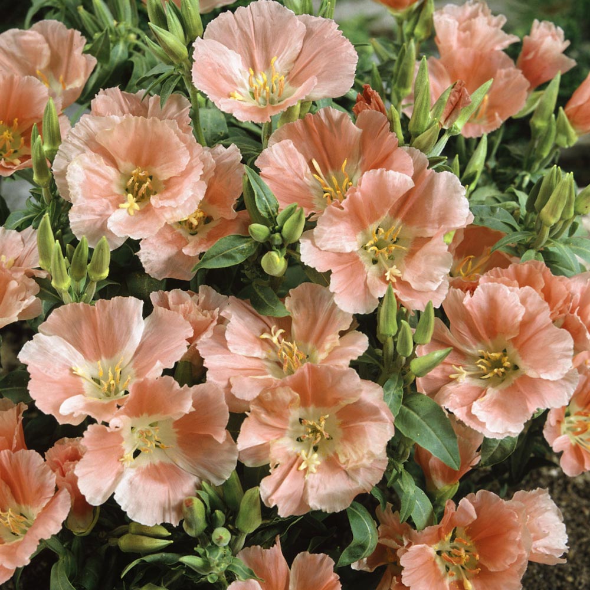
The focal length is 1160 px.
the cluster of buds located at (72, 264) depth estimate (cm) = 43.2
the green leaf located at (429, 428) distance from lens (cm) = 43.2
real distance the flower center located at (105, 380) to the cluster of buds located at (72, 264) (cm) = 4.5
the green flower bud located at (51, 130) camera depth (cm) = 45.6
